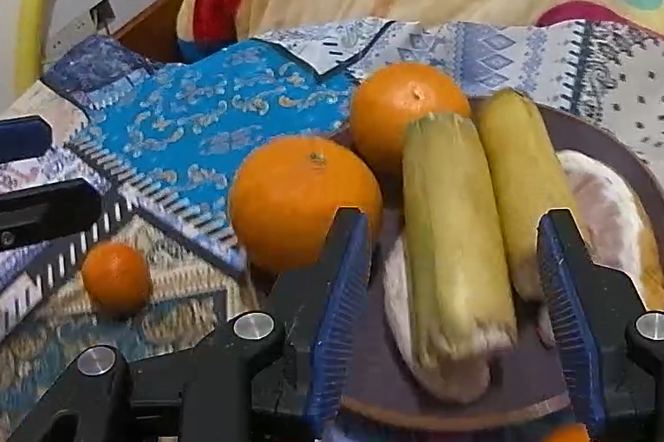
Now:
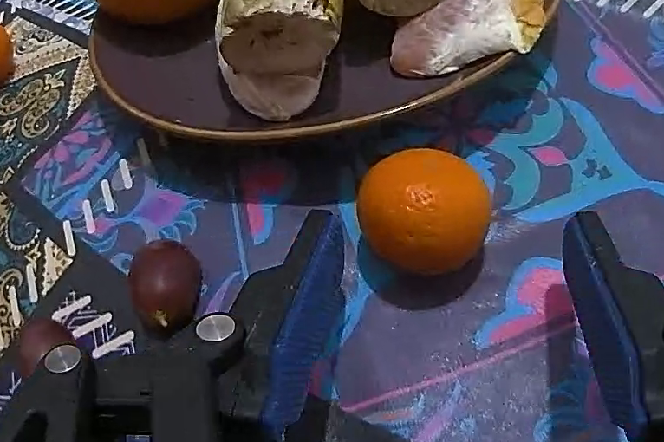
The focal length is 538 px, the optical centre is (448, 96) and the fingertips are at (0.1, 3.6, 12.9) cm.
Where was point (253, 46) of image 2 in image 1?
[447, 362]
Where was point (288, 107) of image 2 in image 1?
[467, 392]
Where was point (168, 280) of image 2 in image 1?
out of view
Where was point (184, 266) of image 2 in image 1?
out of view
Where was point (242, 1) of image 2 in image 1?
[444, 338]
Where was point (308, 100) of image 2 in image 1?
[482, 385]
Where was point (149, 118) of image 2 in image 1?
[351, 403]
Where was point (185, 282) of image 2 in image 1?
out of view
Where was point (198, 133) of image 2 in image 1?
[395, 419]
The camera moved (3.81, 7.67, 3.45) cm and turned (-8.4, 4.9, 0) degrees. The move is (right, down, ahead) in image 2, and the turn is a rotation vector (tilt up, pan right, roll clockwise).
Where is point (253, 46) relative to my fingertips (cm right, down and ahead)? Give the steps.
Same point in image 1: (447, 362)
Lens distortion: too large to triangulate
Depth ~ 13.8 cm
Right of the camera ~ -5.3 cm
Down from the camera ~ -1.4 cm
From the fingertips = (right, down, depth) - fingertips = (-5.3, -1.4, 13.8) - (0.1, 3.6, 12.9) = (-5.4, -5.0, 0.9) cm
Would the fingertips close on that exact spot? no
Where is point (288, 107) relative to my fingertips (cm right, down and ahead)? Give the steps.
Same point in image 1: (467, 392)
Lens distortion: too large to triangulate
Depth ~ 15.1 cm
Right of the camera = (x - centre x) * depth / focal length = (288 - 448) * 15.1 / 538 = -4.5 cm
Down from the camera = (y - centre y) * depth / focal length = (107 - 96) * 15.1 / 538 = 0.3 cm
From the fingertips = (right, down, depth) - fingertips = (-4.5, 0.3, 15.1) - (0.1, 3.6, 12.9) = (-4.6, -3.3, 2.2) cm
Would the fingertips close on that exact spot? no
